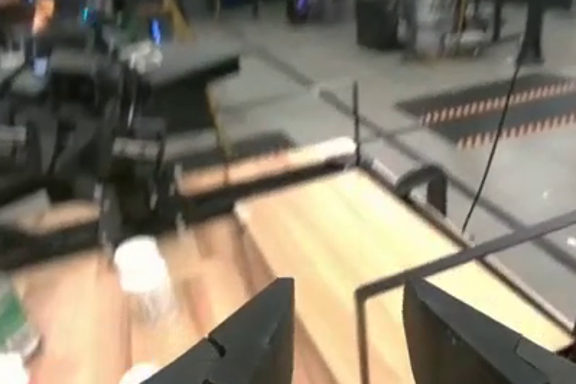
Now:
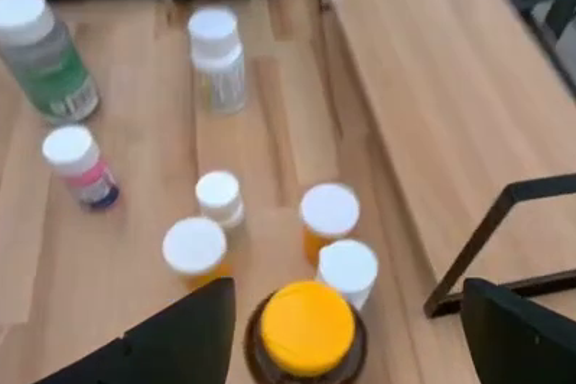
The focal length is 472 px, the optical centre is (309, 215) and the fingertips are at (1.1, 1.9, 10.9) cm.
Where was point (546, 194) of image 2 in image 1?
[390, 286]
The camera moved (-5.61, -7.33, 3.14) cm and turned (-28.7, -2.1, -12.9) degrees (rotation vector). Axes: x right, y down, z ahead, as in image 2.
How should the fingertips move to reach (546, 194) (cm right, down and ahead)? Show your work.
Same point in image 1: (390, 286)
Lens distortion: small
With the camera's turn undone = (390, 286) rotated by (28.7, 2.1, 12.9) degrees = (421, 64)
Shift in y = 64 - 194 = -130 px
Pixels from centre = 64 - 215 = -151 px
Depth = (focal length * move down - pixels from centre * move ahead) / shift = (472 * (-7.33) - (-151) * 3.14) / (-130) = (-3459.76 - (-474.14)) / (-130) = -2985.62 / (-130) = 23.0 cm
Right of the camera = (x - centre x) * depth / focal length = (546 - 309) * 23.0 / 472 = 11.5 cm
Down from the camera = (y - centre y) * depth / focal length = (194 - 215) * 23.0 / 472 = -1.0 cm
From the fingertips = (right, down, depth) - fingertips = (11.5, -1.0, 23.0) - (1.1, 1.9, 10.9) = (10.4, -2.9, 12.1) cm
Between the fingers? no
